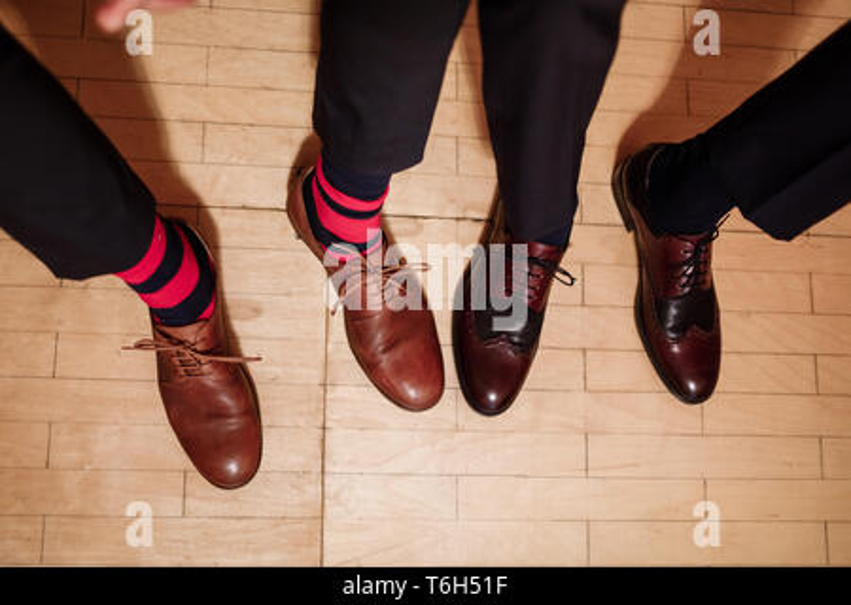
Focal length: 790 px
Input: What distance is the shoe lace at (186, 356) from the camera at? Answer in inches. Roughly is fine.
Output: 34 inches
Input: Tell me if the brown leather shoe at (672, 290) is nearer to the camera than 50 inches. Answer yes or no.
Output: yes
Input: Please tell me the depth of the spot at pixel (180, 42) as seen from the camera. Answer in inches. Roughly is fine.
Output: 38 inches
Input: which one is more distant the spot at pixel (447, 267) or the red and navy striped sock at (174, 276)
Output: the spot at pixel (447, 267)
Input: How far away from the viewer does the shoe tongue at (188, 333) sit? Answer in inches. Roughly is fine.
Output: 33 inches
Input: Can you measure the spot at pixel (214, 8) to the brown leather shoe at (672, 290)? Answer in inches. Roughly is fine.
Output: 25 inches
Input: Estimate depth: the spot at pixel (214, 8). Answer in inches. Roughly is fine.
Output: 38 inches
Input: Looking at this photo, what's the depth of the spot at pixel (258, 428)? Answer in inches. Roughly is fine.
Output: 35 inches
